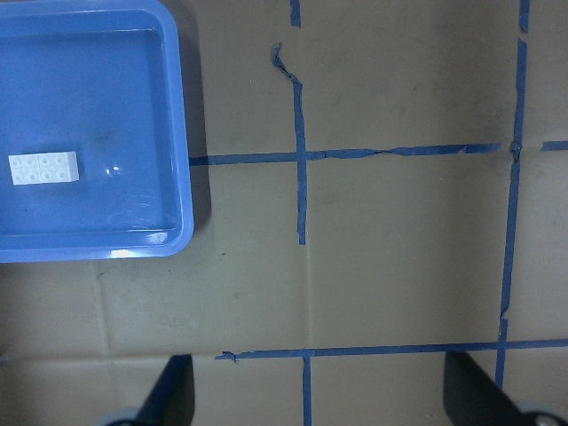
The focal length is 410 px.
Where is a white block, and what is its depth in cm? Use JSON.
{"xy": [50, 168], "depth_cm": 44.6}
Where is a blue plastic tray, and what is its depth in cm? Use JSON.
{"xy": [91, 73], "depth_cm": 44.3}
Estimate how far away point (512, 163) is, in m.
0.460
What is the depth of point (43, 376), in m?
0.517
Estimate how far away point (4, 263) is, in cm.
48.8
